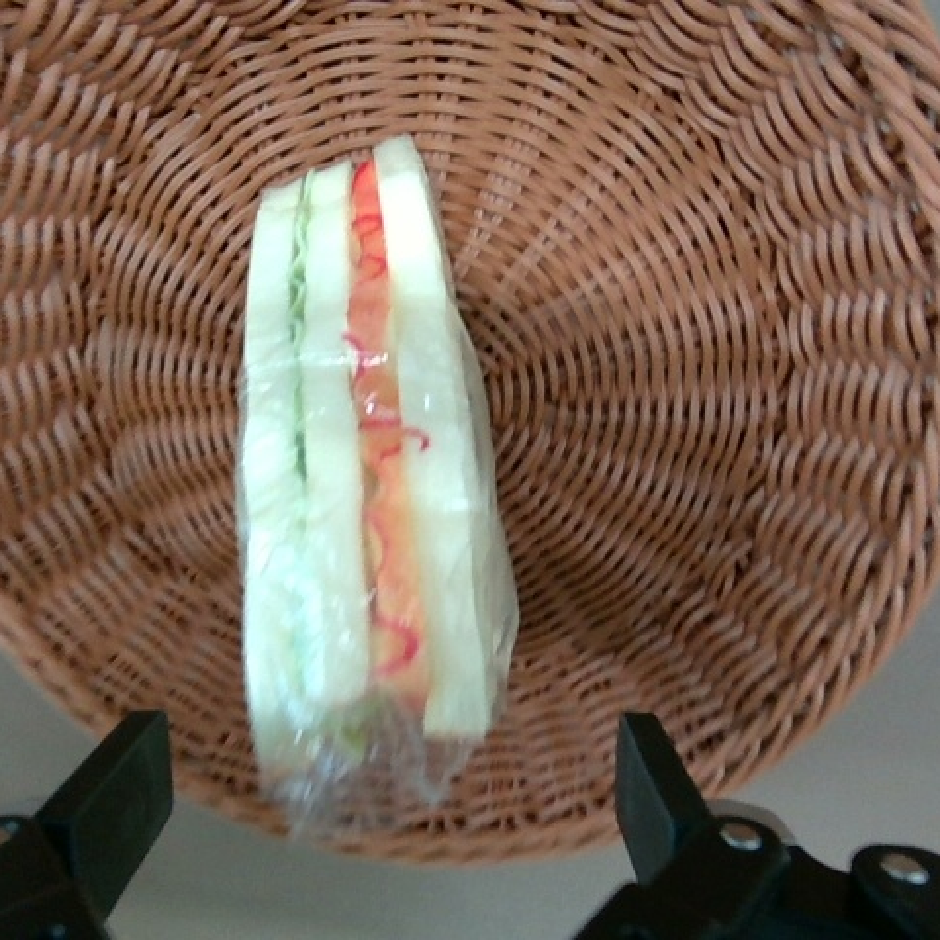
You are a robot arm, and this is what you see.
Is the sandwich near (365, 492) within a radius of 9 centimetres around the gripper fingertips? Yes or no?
yes
